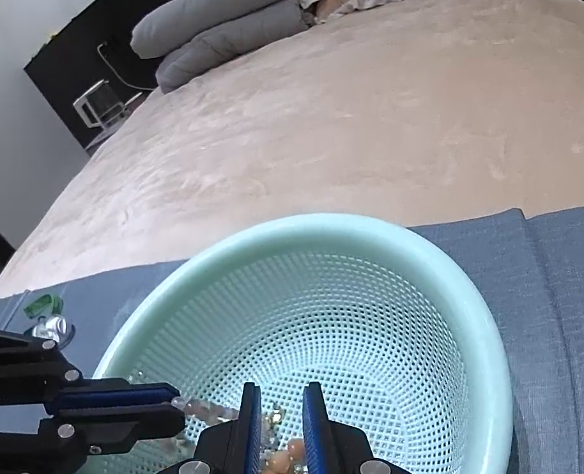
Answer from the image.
How much farther from the camera is the point at x=176, y=38 than the point at x=512, y=43?
a: 75.6 centimetres
b: 49.2 centimetres
Answer: a
How much farther from the camera is the point at x=110, y=297 than the point at x=471, y=209?
a: 18.4 centimetres
b: 12.7 centimetres
c: 26.6 centimetres
d: 38.5 centimetres
Answer: b
How much farther from the camera is the point at x=148, y=24 than the point at x=412, y=129?
a: 45.7 centimetres
b: 148.8 centimetres
c: 82.5 centimetres
d: 25.4 centimetres
Answer: c
distance from camera to the point at x=435, y=190?
a: 29.5 centimetres
b: 51.3 centimetres
Answer: a
Taking depth into account, what's the distance between the point at x=110, y=297 and the point at x=412, y=129?
a: 54.3 centimetres
b: 36.3 centimetres
Answer: b
How much distance lies between the point at x=148, y=24 and the point at x=471, y=209, point to point?
a: 70.0 centimetres
b: 136.7 centimetres
c: 35.9 centimetres
d: 266.7 centimetres
Answer: b
Straight-line distance, the point at x=512, y=43 to the point at x=435, y=190?
a: 19.5 centimetres
b: 10.0 centimetres
c: 38.0 centimetres
d: 5.1 centimetres
Answer: c
